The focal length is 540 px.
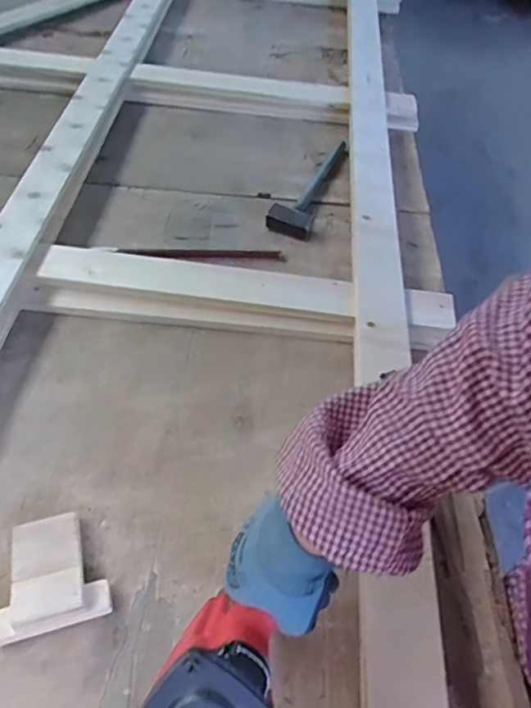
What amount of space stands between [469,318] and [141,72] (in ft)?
3.545

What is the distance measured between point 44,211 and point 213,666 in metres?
0.715

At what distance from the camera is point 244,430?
28.01 inches

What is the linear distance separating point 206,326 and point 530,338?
564 mm

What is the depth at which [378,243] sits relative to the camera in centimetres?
84.7

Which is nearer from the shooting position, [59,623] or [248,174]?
[59,623]

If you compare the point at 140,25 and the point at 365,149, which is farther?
the point at 140,25

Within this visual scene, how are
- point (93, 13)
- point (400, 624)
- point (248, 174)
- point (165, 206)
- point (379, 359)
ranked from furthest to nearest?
point (93, 13)
point (248, 174)
point (165, 206)
point (379, 359)
point (400, 624)

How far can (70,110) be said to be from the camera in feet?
3.383

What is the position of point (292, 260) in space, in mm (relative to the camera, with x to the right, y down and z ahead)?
(45, -157, 910)

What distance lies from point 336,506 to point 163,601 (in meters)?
0.337

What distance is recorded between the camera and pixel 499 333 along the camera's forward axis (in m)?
0.307

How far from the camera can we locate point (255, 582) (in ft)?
1.239

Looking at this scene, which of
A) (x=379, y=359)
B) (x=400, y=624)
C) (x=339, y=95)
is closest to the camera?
(x=400, y=624)

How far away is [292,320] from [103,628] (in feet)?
1.509

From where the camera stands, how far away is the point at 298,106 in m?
1.195

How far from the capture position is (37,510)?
62.3 centimetres

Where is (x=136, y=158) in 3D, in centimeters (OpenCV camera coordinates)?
(-25.8, -39.0, 107.6)

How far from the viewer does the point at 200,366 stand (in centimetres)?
76.1

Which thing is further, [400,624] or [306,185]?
[306,185]

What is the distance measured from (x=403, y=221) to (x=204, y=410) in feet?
1.700

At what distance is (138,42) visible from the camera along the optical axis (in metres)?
1.199

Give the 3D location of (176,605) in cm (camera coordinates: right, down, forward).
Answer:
(-9.4, 26.8, 57.2)
